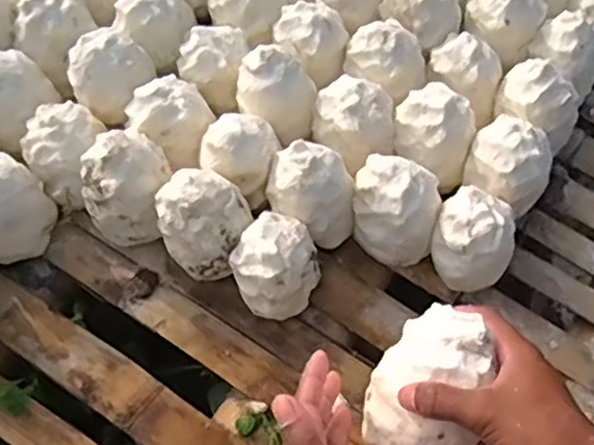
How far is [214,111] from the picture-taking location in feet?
2.41

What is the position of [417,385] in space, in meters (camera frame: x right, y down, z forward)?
(0.081, 0.109, 0.454)

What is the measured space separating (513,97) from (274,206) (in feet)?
0.91

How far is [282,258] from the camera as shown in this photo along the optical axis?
59.8 cm

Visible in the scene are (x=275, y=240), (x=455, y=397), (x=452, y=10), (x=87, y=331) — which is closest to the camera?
(x=455, y=397)

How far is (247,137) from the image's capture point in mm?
637

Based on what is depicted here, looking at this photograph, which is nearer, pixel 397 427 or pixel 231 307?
pixel 397 427

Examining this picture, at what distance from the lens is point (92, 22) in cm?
73.1

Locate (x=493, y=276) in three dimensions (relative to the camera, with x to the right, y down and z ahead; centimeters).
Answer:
(19.3, 5.3, 66.3)

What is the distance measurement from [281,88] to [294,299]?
0.21 m

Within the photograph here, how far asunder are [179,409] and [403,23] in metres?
0.47

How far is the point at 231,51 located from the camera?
2.317ft

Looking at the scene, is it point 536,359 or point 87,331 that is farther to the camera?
point 87,331

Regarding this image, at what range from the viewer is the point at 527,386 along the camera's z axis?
0.43m

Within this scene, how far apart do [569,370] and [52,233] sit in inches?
21.74

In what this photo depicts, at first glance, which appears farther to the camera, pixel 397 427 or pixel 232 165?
pixel 232 165

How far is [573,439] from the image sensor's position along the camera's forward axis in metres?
0.40

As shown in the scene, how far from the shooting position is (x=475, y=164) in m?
0.68

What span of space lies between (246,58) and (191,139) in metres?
0.10

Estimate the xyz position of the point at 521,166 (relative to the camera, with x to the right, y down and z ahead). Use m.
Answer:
(0.216, -0.053, 0.647)

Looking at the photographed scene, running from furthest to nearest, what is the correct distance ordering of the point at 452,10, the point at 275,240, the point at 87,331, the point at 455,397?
the point at 452,10, the point at 87,331, the point at 275,240, the point at 455,397

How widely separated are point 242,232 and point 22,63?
288 millimetres

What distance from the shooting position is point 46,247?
697mm
